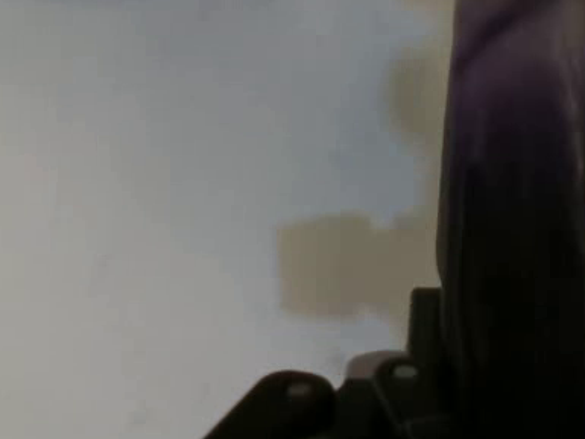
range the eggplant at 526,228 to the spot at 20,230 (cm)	21.1
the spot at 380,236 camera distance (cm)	26.8
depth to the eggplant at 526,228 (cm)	14.4
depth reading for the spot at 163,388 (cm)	30.6
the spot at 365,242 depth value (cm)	27.0
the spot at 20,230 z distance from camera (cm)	31.3
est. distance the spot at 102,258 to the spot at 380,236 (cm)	9.5
